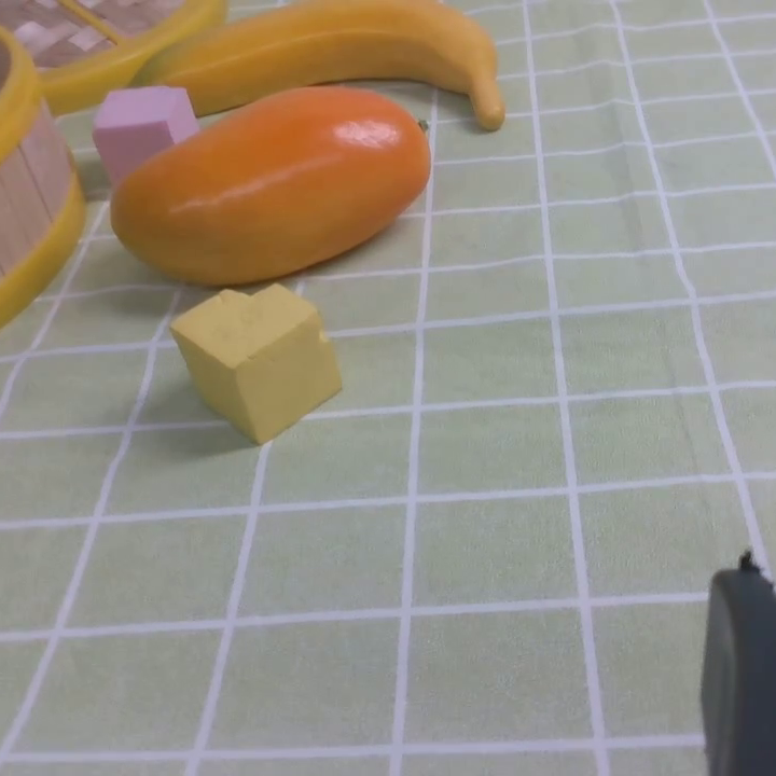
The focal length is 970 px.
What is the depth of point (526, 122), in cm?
45.8
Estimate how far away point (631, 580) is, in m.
0.27
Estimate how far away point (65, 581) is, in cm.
28.7
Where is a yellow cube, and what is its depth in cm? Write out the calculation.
Pixel: (251, 337)
Endpoints: (224, 291), (297, 419)
Size in pixels = √((297 − 224)² + (419 − 291)²) = 147 px
True size ≈ 4.9 cm
Distance = focal length × true size / size in pixels = 970 × 4.9 / 147 = 32.3 cm
